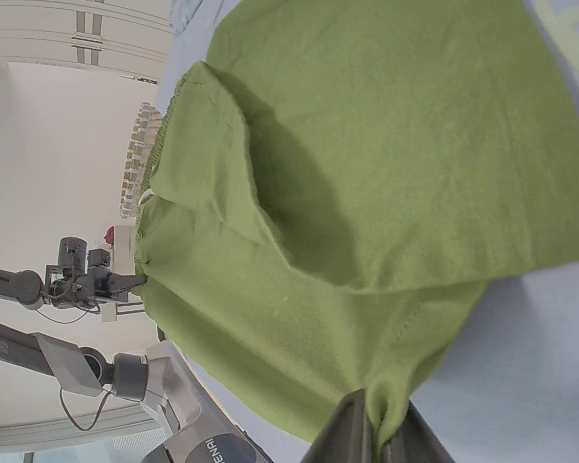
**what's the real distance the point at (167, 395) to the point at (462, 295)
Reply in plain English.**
49.9 centimetres

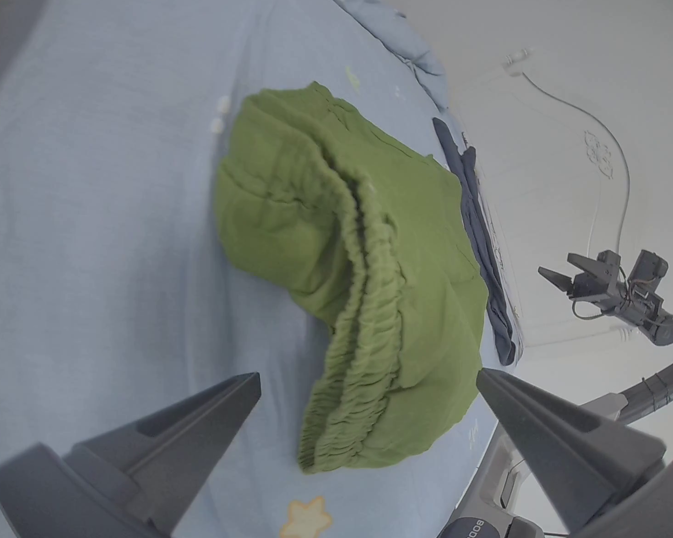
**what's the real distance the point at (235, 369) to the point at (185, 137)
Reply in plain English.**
12.4 centimetres

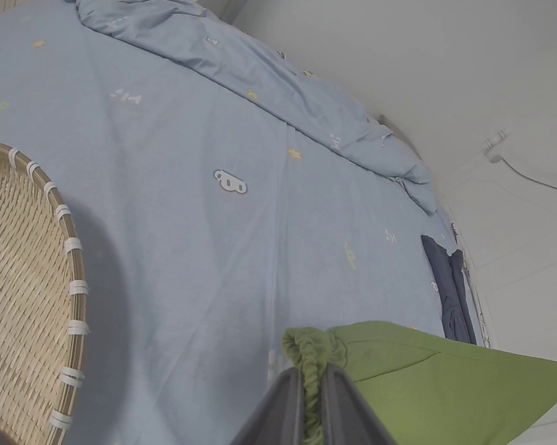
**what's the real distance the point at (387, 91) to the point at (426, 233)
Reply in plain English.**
113.1 centimetres

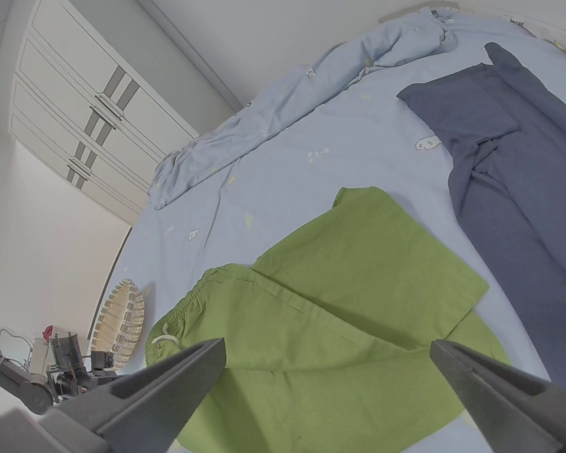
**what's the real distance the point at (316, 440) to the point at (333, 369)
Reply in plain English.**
8.0 centimetres

